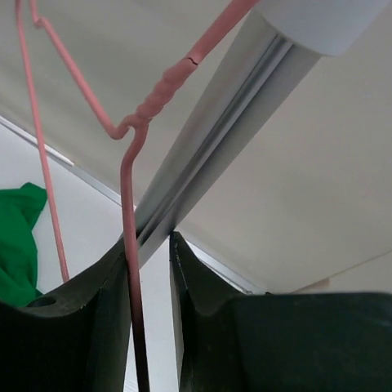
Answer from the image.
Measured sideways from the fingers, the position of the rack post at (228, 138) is 1.0 inches right.
